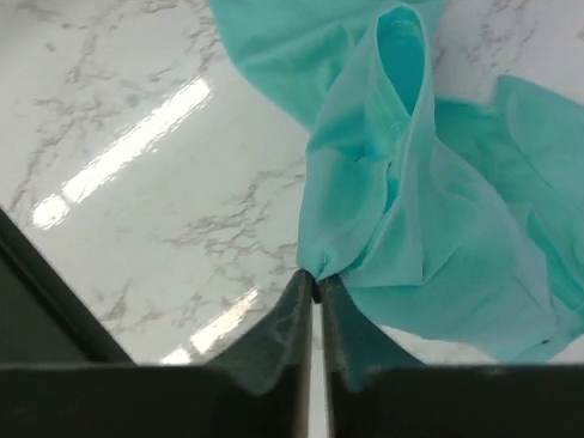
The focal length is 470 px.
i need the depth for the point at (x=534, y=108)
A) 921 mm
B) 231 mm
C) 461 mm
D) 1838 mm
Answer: C)
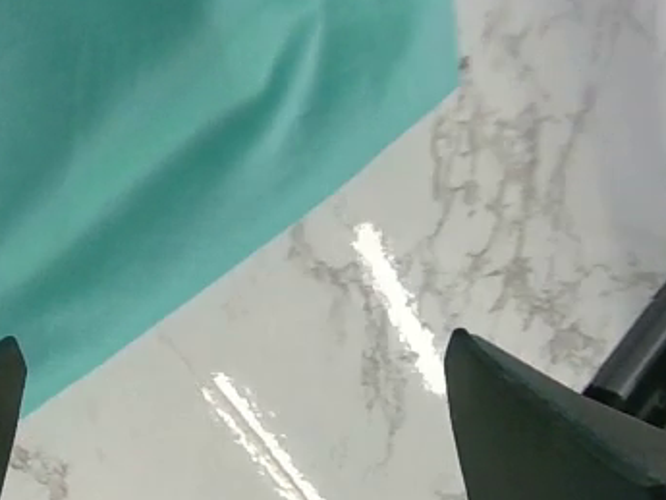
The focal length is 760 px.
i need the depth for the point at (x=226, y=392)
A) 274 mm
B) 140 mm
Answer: A)
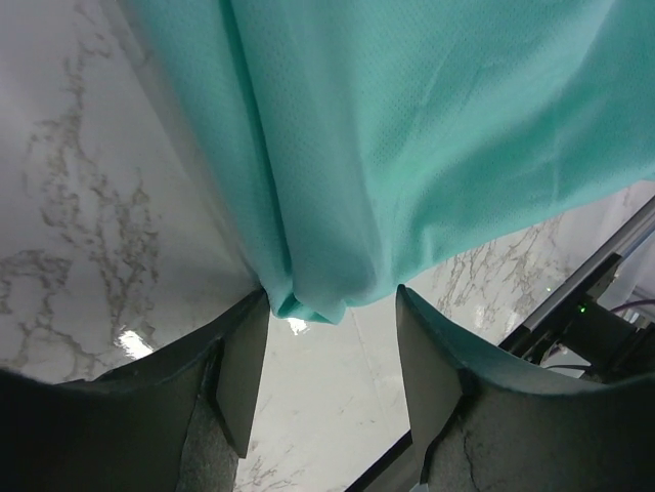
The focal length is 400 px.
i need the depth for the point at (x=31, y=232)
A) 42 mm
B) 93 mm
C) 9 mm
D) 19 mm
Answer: B)
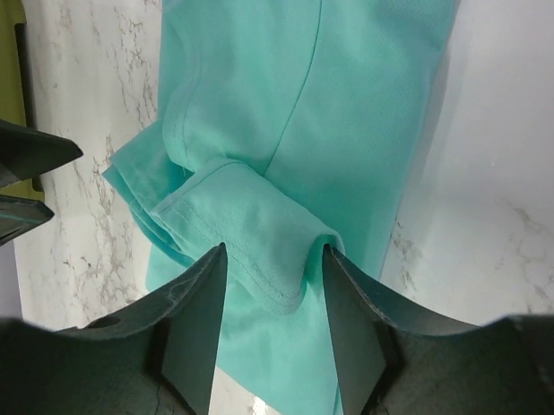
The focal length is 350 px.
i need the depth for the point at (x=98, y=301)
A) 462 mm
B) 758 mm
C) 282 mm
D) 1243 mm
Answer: A)
